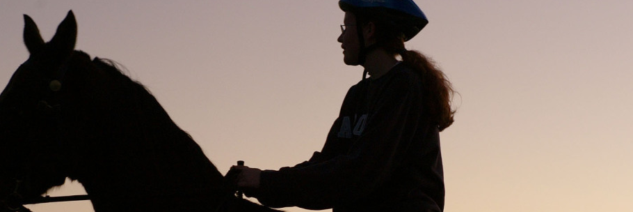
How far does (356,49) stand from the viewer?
15.4 feet

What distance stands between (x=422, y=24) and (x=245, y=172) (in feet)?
4.13

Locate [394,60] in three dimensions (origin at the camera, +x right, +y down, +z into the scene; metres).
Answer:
(0.40, -0.24, 4.70)

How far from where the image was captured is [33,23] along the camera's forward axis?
432cm

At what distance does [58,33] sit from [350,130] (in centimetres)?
156

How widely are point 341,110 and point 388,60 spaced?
1.55 feet

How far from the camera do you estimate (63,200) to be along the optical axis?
14.1ft

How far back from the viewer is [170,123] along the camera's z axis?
4.51 m

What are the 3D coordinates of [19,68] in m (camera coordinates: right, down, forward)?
(-1.41, -0.18, 4.26)

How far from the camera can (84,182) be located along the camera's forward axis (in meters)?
4.34

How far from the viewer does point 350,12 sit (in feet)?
15.6

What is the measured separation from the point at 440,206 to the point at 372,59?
826 mm

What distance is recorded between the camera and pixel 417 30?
15.9 feet

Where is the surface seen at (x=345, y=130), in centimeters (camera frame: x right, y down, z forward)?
(15, 13, 478)

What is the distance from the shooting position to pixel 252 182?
4.33 m

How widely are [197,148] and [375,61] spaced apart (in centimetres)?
102

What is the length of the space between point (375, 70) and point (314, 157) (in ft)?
2.19

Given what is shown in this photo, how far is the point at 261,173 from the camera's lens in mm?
4347
